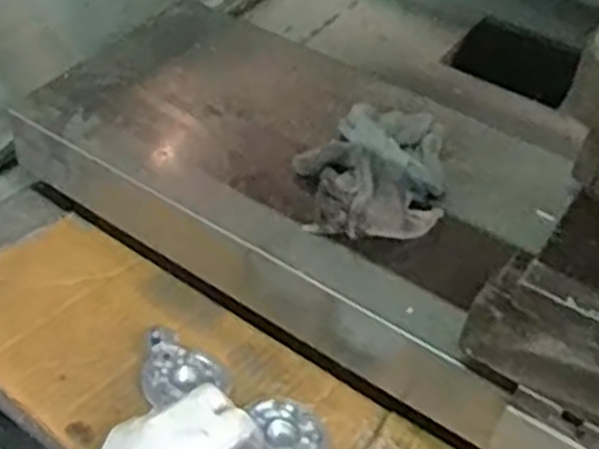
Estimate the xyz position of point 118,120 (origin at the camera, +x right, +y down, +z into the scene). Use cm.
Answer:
(-15.8, -9.0, 70.1)

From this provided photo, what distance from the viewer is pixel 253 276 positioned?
658 mm

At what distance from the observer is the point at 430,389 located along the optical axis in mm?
638

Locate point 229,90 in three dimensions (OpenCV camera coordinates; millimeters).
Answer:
(-65, -121, 740)

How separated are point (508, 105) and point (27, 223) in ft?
1.861

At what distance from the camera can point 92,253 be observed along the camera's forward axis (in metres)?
0.715

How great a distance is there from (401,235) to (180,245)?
0.576 feet

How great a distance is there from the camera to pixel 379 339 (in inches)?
25.74

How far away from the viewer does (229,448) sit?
1.686 feet

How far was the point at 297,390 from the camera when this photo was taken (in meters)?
0.640

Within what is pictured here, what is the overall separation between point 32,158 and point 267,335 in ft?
0.830

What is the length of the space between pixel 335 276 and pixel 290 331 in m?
0.082

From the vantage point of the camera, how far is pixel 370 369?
65.2 centimetres

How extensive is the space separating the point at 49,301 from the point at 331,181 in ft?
0.802

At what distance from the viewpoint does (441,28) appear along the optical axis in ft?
3.574

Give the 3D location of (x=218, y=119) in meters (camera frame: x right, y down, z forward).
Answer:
(-0.072, -0.092, 0.713)

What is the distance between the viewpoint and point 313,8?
1.081 meters
